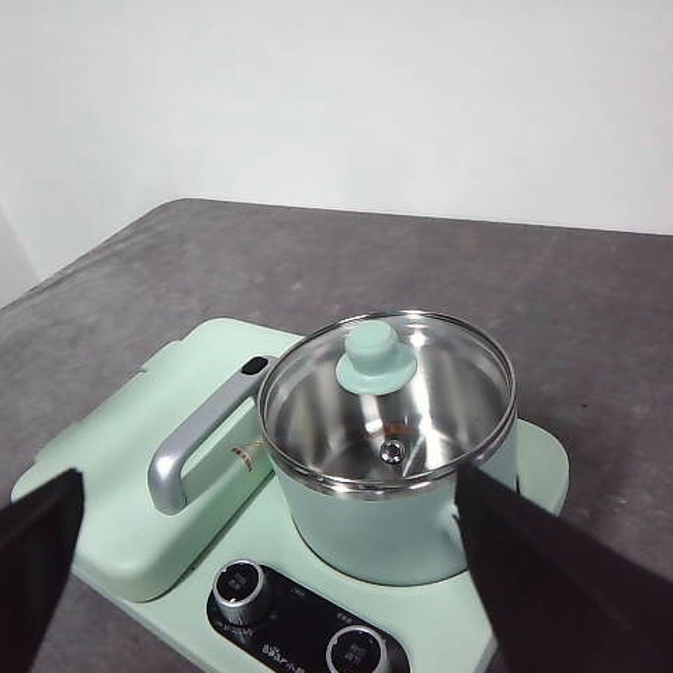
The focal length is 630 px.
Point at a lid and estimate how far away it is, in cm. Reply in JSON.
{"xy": [412, 399], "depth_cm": 41.3}
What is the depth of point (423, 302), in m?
0.69
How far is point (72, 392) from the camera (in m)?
0.72
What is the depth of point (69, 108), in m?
1.18
